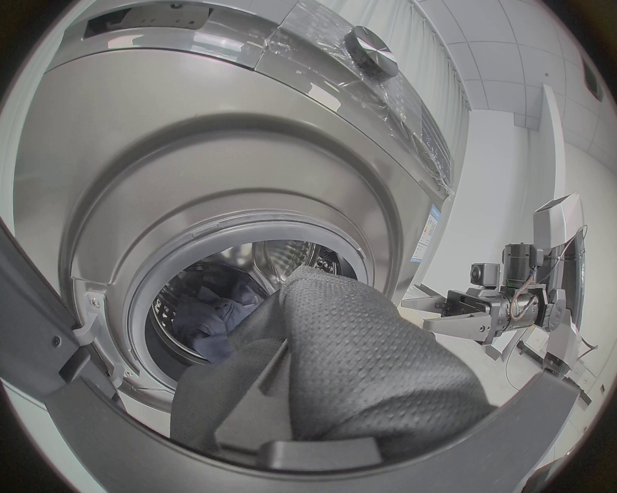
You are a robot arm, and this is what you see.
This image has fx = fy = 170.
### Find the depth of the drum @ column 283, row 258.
49.0 centimeters

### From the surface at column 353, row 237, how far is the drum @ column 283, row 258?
33.2 centimeters

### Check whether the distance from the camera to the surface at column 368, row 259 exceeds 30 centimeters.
No

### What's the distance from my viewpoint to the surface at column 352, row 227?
18.1 centimeters

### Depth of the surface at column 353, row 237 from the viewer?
18.6 centimeters

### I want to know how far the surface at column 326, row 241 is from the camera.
16.2 centimeters

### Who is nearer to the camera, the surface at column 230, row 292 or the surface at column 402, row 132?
The surface at column 402, row 132

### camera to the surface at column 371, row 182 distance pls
16.1 centimeters

